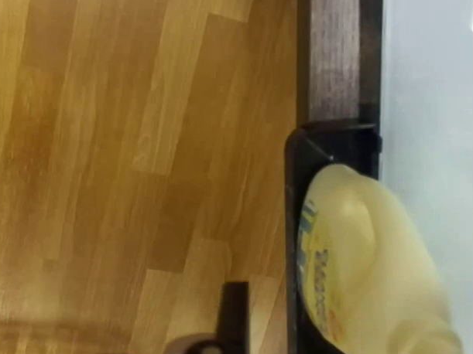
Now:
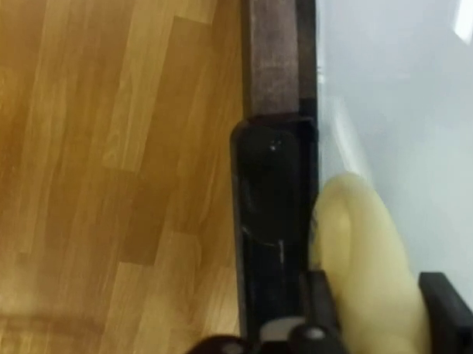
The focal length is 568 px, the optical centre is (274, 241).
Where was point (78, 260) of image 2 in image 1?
[105, 266]
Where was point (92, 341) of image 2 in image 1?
[118, 349]
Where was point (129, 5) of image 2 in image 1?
[163, 1]
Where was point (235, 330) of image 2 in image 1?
[265, 339]
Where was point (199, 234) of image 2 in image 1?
[229, 240]
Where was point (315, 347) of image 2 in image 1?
on the gripper
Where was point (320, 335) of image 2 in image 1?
on the gripper
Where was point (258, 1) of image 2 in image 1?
out of view
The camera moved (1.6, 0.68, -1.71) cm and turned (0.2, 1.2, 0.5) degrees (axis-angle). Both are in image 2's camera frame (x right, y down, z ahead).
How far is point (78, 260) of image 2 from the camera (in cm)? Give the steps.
In image 1: (105, 266)
Lens distortion: small
Corrected for the turn = (105, 266) rotated by (-0.2, -1.2, -0.5) degrees = (92, 270)
Parallax in x = 92 - 78 = 14 px
Pixels from centre = 92 - 274 = -182 px
Depth = (focal length · move right - pixels from centre · move ahead) / parallax = (568 · 1.6 - (-182) · (-1.71)) / 14 = (908.8 - 311.22) / 14 = 597.58 / 14 = 42.7 cm
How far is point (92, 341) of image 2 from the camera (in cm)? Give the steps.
In image 1: (118, 349)
Lens distortion: small
Corrected for the turn = (118, 349) rotated by (-0.2, -1.2, -0.5) degrees = (106, 353)
Parallax in x = 106 - 92 = 14 px
Pixels from centre = 106 - 274 = -168 px
Depth = (focal length · move right - pixels from centre · move ahead) / parallax = (568 · 1.6 - (-168) · (-1.71)) / 14 = (908.8 - 287.28) / 14 = 621.52 / 14 = 44.4 cm
